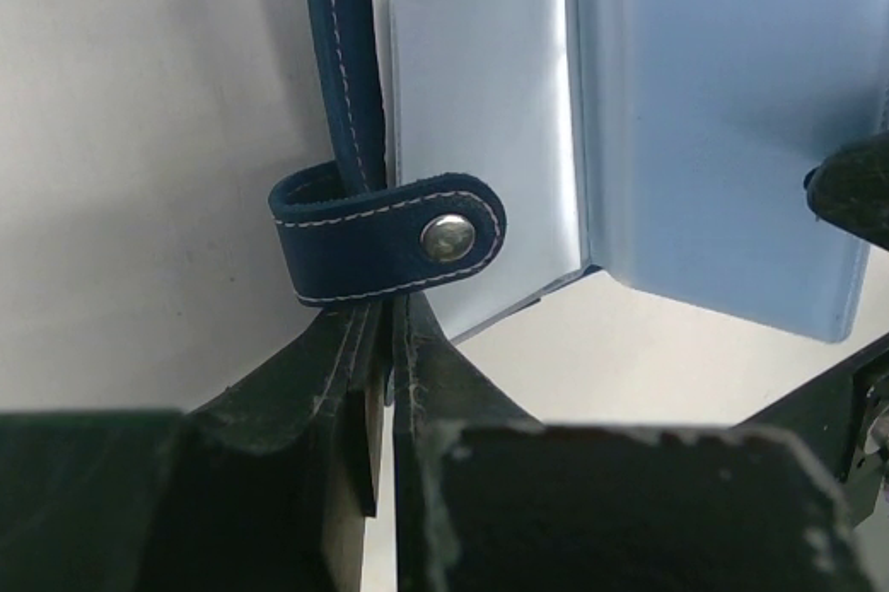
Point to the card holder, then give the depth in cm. (343, 24), 12.5 centimeters
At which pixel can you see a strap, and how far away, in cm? (386, 243), 12.2 centimeters
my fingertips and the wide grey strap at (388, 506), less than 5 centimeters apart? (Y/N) I can't find the wide grey strap in this picture.
